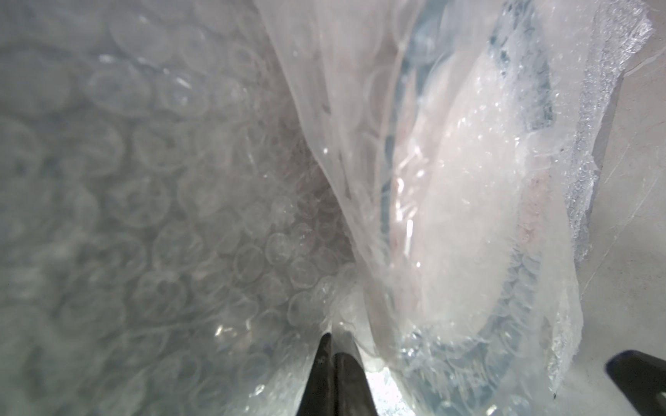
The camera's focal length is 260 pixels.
(1) Tell me how far into the scene the point at column 241, row 191 sits, measured from the camera. I need it in millimeters. Digits only.
Solution: 72
(2) From this vantage point, how far off is the point at column 268, row 191 (millimeters)? Digits only.
Solution: 76
(3) What depth would a depth sensor at the camera report for the point at column 267, row 142 (millimeters)? Digits only.
Solution: 73
